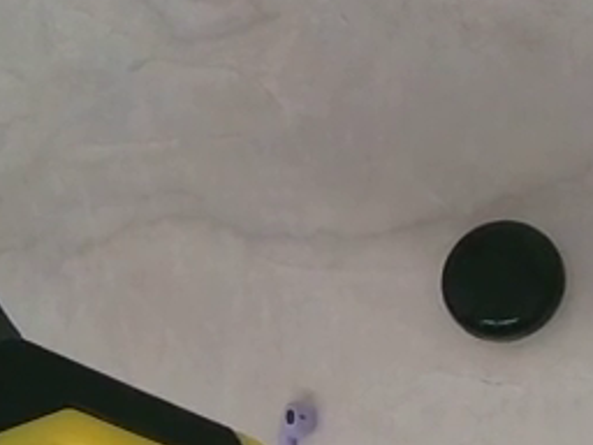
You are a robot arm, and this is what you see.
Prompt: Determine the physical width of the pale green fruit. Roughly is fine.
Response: Not in view

Prompt: Can the hand, opened 80 mm, get around the black disc? Reply YES or NO.
Response: YES

